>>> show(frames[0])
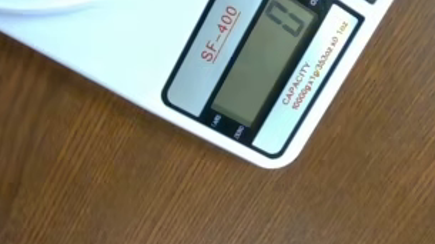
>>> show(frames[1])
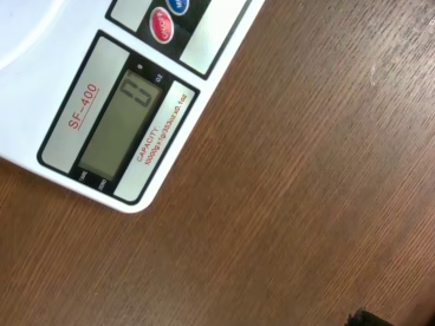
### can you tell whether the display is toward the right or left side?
left

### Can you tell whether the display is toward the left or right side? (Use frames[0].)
right

